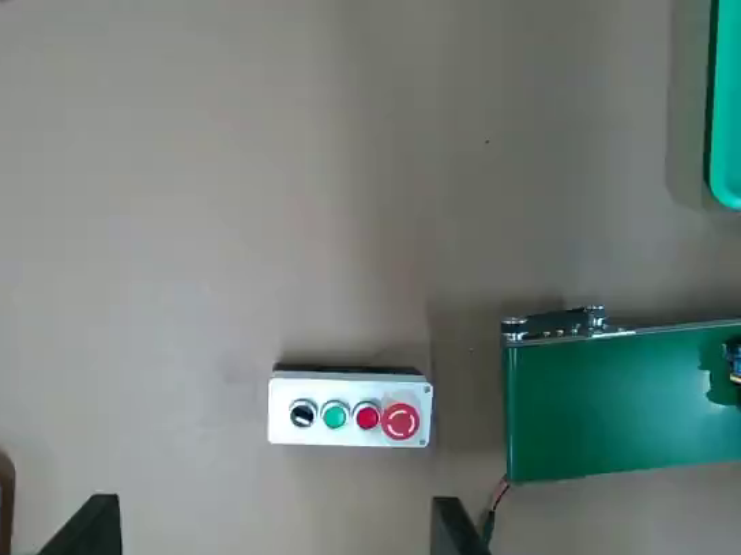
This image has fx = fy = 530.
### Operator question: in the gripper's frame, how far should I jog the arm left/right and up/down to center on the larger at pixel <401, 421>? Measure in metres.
right by 0.096 metres, down by 0.084 metres

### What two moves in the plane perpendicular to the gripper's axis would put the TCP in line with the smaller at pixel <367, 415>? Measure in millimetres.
right by 63 millimetres, down by 81 millimetres

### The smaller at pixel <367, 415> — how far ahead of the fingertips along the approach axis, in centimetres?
about 37.8 centimetres

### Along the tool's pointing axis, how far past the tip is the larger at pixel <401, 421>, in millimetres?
about 370 millimetres

